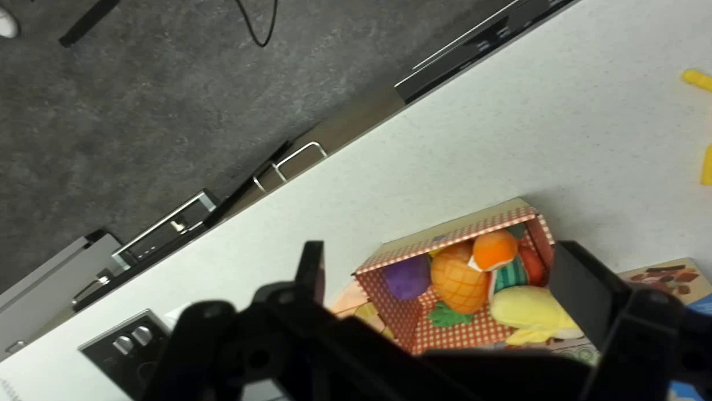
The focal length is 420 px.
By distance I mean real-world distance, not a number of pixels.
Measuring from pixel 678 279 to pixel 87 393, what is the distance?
53.49 inches

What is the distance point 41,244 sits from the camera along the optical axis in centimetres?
230.0

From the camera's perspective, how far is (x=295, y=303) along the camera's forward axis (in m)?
0.112

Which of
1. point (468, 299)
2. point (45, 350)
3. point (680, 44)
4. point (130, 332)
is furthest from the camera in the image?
point (45, 350)

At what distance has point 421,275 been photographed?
0.628 m

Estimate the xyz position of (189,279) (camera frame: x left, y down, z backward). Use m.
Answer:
(0.333, 0.158, -0.839)

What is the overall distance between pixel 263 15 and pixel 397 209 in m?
1.150

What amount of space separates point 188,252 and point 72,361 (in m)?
0.579

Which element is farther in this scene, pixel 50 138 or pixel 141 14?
pixel 50 138

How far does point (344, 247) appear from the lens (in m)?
0.717

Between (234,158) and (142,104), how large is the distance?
17.61 inches

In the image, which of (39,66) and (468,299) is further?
(39,66)

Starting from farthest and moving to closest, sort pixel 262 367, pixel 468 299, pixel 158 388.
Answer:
1. pixel 468 299
2. pixel 262 367
3. pixel 158 388

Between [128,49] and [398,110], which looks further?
[128,49]

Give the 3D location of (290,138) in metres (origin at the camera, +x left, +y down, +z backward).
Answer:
(0.263, -0.250, -1.686)

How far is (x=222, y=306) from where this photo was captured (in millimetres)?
110

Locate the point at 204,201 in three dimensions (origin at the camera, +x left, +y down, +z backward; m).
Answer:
(0.395, 0.002, -1.092)

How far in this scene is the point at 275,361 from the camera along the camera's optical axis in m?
0.115

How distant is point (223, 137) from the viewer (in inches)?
69.03

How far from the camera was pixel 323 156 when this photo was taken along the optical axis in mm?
687

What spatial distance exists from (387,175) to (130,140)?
163.5 cm

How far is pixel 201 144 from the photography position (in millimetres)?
1794

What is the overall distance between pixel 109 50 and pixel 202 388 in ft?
6.502
